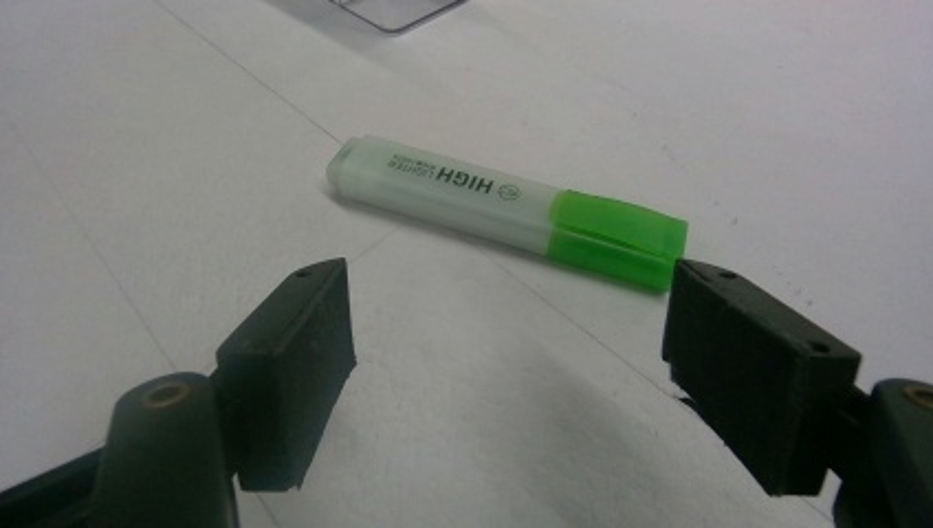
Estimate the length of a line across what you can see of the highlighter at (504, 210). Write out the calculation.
True span ~ 2.2 cm
Opposite edges: (496, 240), (515, 177)
Span in the image = sqrt((515 - 496)**2 + (240 - 177)**2) = 66 px
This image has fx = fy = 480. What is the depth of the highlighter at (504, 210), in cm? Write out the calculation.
Depth = focal length * true span / span in the image = 480 * 2.2 / 66 = 16.0 cm
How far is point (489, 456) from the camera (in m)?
0.120
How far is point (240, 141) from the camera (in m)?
0.194
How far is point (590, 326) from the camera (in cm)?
14.1
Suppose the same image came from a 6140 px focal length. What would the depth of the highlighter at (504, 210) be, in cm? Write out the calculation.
Depth = focal length * true span / span in the image = 6140 * 2.2 / 66 = 204.7 cm
